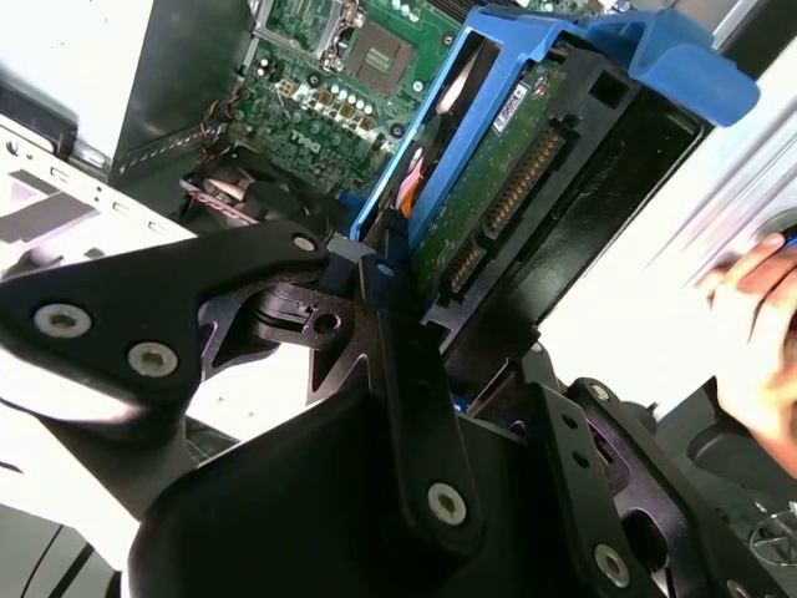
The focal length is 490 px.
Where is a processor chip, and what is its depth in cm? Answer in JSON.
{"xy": [380, 56], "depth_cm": 36.5}
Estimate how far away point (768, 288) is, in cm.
37.3
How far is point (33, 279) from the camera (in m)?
0.068
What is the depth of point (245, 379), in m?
0.562
